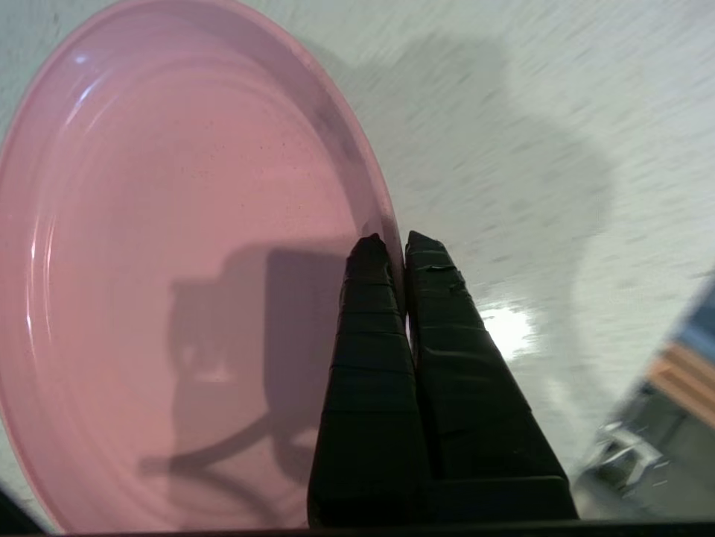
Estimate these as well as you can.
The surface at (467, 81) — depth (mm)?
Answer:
217 millimeters.
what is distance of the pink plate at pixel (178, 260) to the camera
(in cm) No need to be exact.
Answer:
18 centimeters.
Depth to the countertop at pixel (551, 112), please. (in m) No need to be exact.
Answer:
0.21 meters.
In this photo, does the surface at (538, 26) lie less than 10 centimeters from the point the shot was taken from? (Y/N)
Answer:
N.
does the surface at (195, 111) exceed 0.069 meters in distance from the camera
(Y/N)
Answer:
Y.
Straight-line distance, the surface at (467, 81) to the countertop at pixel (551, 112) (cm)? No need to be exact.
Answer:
4 centimeters.
